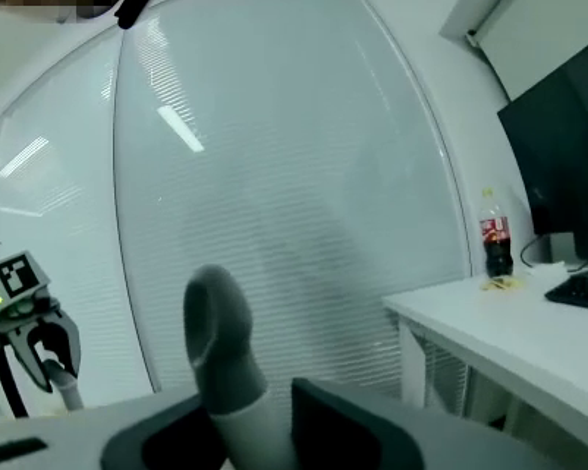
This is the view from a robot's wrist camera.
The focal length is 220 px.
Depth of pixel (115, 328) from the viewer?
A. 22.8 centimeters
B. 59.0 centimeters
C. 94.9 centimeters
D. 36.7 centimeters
B.
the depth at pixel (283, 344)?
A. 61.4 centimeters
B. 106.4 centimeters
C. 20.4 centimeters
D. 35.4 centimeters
A.
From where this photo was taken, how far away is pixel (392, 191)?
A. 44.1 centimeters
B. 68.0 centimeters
B.
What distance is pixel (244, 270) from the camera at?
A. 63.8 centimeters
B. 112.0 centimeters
A.
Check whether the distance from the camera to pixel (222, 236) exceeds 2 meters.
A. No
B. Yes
A.
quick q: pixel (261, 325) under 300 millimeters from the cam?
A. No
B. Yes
A.
